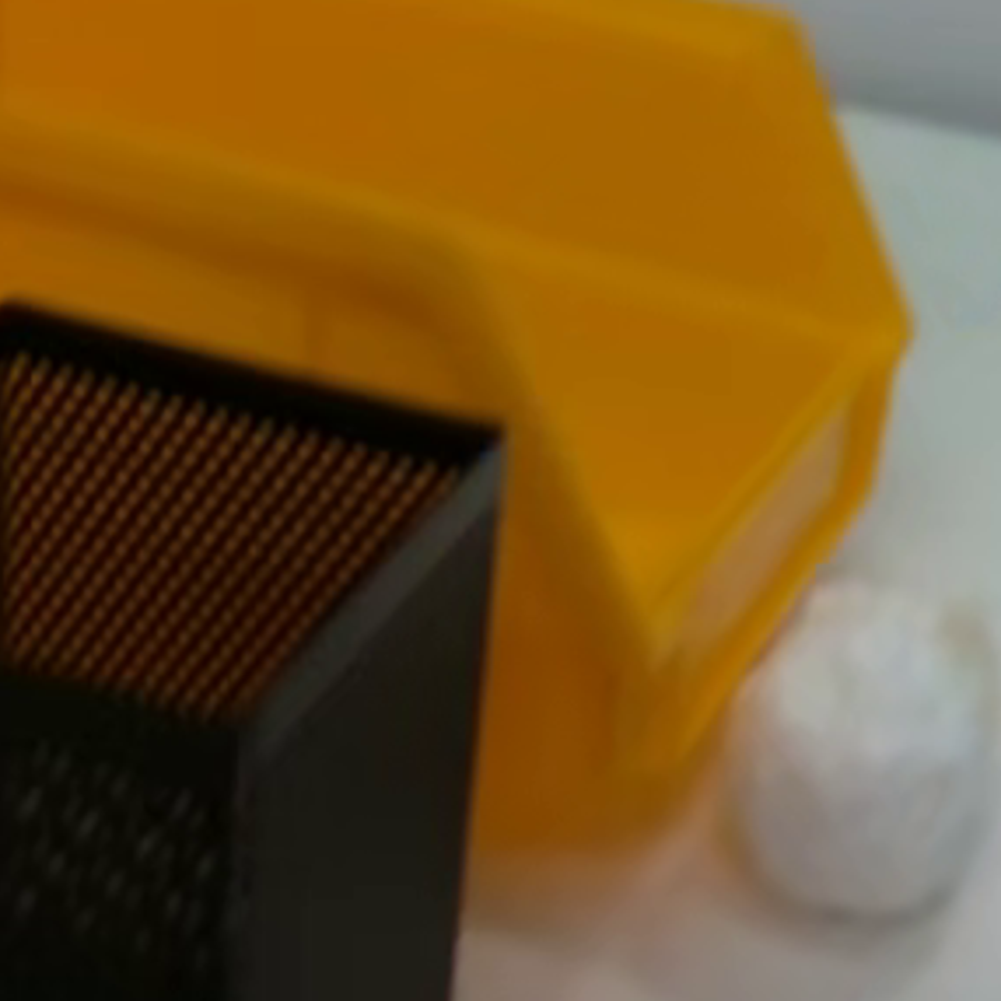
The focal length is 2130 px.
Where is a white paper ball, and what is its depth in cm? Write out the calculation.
Location: (859, 764)
Edges: (833, 912), (897, 590)
Size in pixels = sqrt((897 - 833)^2 + (912 - 590)^2) = 328 px
Real size ≈ 5.5 cm
Distance = focal length * real size / size in pixels = 2130 * 5.5 / 328 = 35.7 cm
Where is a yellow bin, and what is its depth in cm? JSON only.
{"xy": [547, 197], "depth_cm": 43.7}
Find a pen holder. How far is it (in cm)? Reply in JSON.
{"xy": [89, 624], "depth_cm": 29.6}
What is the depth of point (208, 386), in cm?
27.7
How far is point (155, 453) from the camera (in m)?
0.28
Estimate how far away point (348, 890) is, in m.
0.25
